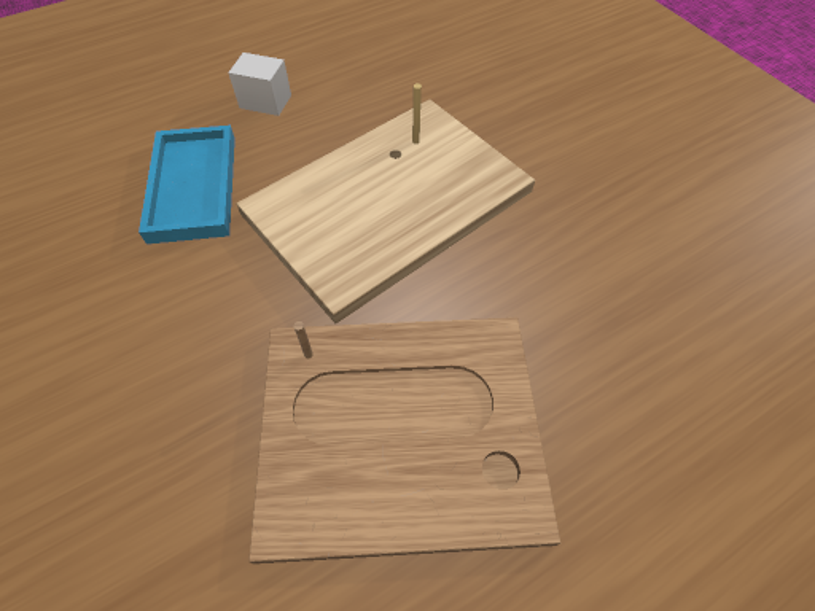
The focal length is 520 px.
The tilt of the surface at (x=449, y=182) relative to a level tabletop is 0°.
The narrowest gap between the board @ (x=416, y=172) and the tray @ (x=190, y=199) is 7mm.
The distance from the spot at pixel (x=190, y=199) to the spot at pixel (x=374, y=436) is 231mm.
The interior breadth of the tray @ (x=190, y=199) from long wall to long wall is 49mm.
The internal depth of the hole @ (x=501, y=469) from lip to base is 8mm.
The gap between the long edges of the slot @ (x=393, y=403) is 45mm.
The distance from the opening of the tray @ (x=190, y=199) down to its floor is 8mm.
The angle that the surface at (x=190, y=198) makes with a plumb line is 90°.
